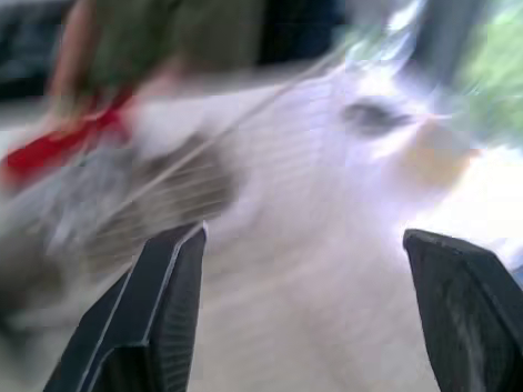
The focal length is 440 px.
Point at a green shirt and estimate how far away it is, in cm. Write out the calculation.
Location: (161, 6)
Edges: (92, 21), (261, 21)
Apparent size = 261 − 92 = 169 px
Physical size ≈ 33.4 cm
Distance from the camera = focal length × physical size / apparent size = 440 × 33.4 / 169 = 87.0 cm
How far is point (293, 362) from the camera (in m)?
0.374
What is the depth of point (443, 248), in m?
0.084
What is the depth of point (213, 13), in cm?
83.5
